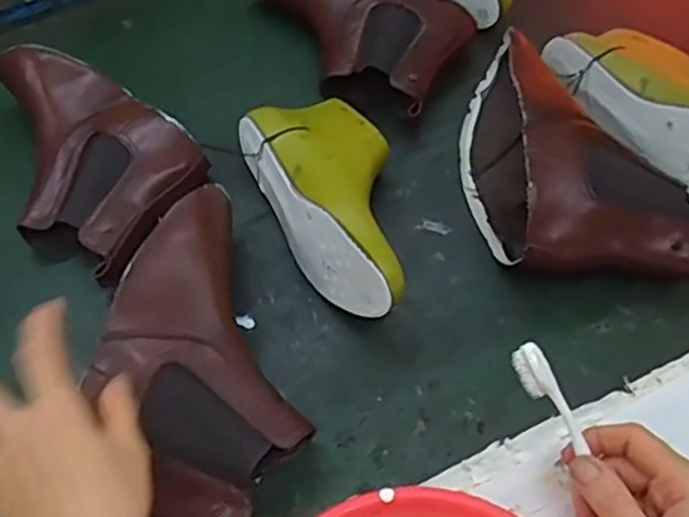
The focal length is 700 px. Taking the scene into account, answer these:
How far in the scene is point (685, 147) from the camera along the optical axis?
0.619 m

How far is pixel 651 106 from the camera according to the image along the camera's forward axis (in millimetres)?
629

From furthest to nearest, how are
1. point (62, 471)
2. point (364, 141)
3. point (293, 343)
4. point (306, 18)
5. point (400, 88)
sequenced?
1. point (306, 18)
2. point (400, 88)
3. point (364, 141)
4. point (293, 343)
5. point (62, 471)

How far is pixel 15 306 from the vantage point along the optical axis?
0.615 metres

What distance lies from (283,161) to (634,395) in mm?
335

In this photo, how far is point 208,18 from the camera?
0.820 m

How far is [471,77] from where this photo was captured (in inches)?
29.92

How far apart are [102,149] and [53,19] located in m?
0.322

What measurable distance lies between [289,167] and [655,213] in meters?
0.303

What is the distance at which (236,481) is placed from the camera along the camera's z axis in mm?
459

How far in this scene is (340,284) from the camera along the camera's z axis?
56.0 cm

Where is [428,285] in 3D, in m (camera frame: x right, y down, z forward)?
(0.072, 0.023, 0.605)

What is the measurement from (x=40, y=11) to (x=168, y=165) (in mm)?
375

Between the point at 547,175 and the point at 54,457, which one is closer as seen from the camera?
the point at 54,457

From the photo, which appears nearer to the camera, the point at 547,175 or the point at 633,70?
the point at 547,175

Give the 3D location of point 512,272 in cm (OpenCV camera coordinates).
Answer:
(13.9, 1.2, 58.9)

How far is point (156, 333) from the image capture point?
49.9 centimetres

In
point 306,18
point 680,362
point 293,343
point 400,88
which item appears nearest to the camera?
point 680,362

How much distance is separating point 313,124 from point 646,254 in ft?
0.998

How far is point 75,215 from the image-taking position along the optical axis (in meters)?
0.608

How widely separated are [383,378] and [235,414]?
12.8 cm

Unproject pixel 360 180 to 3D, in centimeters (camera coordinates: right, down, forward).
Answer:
(1.4, -6.6, 58.9)

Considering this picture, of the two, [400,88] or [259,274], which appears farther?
[400,88]
